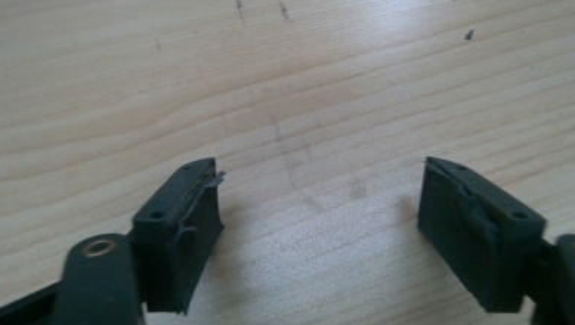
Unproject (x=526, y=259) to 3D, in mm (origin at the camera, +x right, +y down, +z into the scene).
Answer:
(50, 20, 66)

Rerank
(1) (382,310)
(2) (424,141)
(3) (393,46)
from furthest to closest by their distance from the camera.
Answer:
1. (3) (393,46)
2. (2) (424,141)
3. (1) (382,310)

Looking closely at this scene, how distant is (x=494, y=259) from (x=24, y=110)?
0.585 feet

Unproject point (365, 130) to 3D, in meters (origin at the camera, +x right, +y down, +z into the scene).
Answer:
(0.031, -0.013, 0.128)

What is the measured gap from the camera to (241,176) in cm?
12.0

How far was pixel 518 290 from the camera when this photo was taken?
6.9 cm

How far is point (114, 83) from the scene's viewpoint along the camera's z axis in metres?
0.143

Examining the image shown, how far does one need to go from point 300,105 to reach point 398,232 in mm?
62

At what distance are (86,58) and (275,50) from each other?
0.090 meters

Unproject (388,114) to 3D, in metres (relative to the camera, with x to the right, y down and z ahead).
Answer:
(0.041, -0.020, 0.131)

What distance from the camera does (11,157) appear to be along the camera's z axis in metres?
0.126

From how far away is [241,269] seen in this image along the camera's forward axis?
10.6cm

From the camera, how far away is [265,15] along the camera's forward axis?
160 mm

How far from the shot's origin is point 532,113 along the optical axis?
130 millimetres

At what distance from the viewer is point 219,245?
110 millimetres

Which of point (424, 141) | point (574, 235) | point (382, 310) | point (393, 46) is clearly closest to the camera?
point (574, 235)

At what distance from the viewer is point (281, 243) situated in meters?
0.110

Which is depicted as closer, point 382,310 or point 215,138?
point 382,310

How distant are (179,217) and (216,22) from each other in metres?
0.121

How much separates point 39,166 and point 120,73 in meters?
0.052

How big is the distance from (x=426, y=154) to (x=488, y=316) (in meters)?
0.057

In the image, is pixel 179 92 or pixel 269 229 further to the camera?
pixel 179 92

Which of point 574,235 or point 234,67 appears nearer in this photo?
point 574,235
